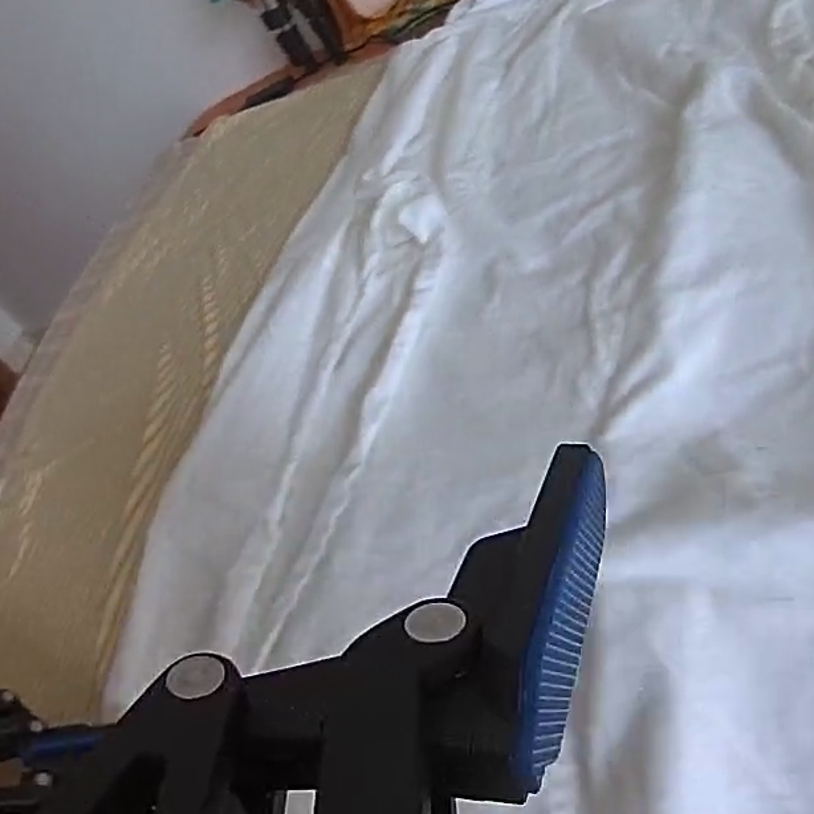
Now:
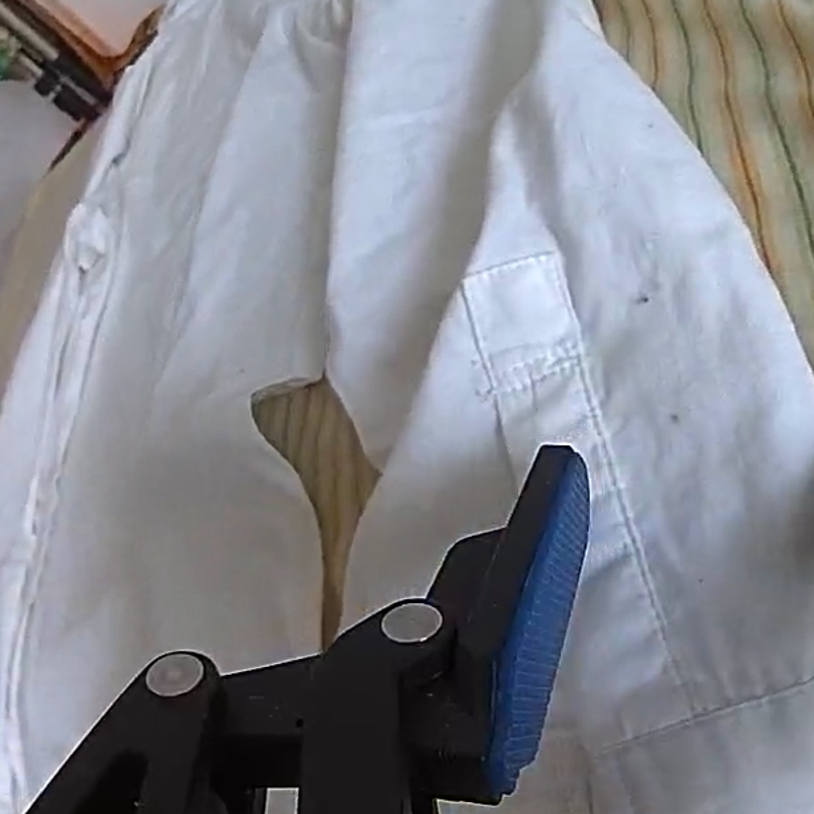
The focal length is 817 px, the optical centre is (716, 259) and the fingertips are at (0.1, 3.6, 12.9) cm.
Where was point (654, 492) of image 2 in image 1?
out of view
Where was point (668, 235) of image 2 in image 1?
out of view
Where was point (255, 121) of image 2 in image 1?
[722, 184]
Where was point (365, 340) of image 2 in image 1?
out of view
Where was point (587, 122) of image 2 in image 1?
out of view
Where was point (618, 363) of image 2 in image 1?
out of view
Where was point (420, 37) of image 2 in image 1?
out of view
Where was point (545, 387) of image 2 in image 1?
out of view
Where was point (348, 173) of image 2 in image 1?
out of view
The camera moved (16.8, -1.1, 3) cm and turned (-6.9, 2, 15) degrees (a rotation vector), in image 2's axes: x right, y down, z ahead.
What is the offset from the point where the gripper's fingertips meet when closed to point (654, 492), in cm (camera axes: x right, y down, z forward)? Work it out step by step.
Match in image 1: out of view, so can't triangulate
Depth by eye ≈ 12.3 cm
Right of the camera = (x - centre x) · depth / focal length = (654 - 716) · 12.3 / 817 = -0.9 cm
Down from the camera = (y - centre y) · depth / focal length = (492 - 259) · 12.3 / 817 = 3.5 cm
From the fingertips = (right, down, depth) - fingertips = (-0.9, 3.5, 12.3) - (0.1, 3.6, 12.9) = (-1.0, -0.1, -0.6) cm
Between the fingers? yes
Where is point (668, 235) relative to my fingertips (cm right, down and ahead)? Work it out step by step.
Match in image 1: out of view, so can't triangulate
Depth by eye ≈ 14.6 cm
Right of the camera = (x - centre x) · depth / focal length = (668 - 716) · 14.6 / 817 = -0.9 cm
Down from the camera = (y - centre y) · depth / focal length = (235 - 259) · 14.6 / 817 = -0.4 cm
From the fingertips = (right, down, depth) - fingertips = (-0.9, -0.4, 14.6) - (0.1, 3.6, 12.9) = (-1.0, -4.0, 1.7) cm
Between the fingers? no
